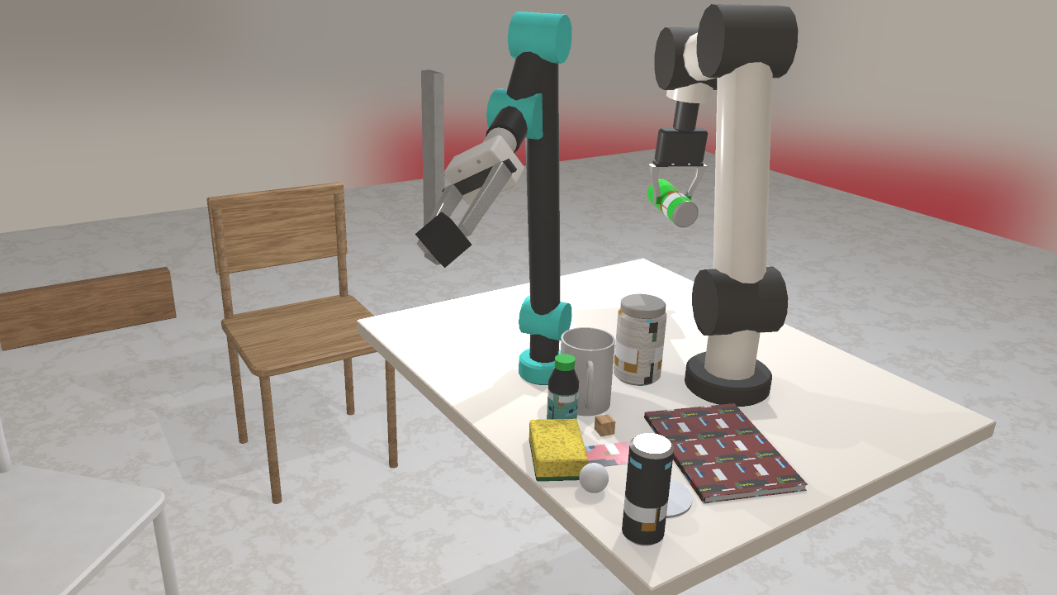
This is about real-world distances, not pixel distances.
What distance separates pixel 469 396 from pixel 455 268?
10.067 ft

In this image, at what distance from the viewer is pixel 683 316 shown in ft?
5.527

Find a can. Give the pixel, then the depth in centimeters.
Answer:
[647, 488], 99.6 centimeters

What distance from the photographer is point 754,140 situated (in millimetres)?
1276

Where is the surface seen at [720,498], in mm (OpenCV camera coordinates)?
(258, 270, 1122)

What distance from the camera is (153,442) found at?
110.35 inches

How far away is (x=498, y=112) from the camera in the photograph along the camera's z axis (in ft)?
3.873

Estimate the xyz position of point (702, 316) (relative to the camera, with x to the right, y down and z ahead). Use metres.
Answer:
(0.283, 0.030, 1.359)

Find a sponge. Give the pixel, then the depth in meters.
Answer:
(556, 449), 1.163 meters

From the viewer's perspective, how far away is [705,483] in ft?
3.740

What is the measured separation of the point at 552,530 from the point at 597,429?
1273 millimetres

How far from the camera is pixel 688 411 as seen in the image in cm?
131.7

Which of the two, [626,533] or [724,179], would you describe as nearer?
[626,533]

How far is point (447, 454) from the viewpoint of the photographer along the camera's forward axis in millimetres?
2790

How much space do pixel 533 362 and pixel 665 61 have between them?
0.589 meters

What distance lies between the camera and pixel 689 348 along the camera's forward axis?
5.092ft

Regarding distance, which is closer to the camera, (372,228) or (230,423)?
(230,423)

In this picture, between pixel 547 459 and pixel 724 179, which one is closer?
pixel 547 459

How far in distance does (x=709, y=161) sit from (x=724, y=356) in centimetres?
572.3
